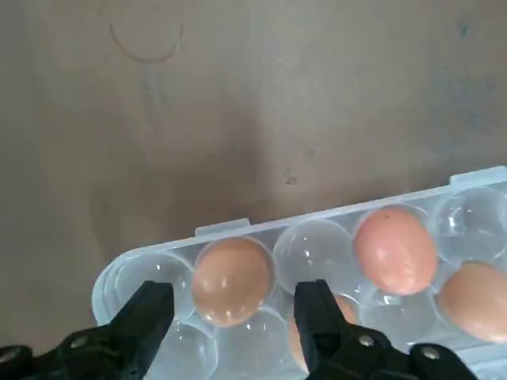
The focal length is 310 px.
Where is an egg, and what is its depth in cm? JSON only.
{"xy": [394, 248], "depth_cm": 16.1}
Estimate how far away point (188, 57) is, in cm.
18.1
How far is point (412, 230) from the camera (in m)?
0.164
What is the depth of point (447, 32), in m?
0.183
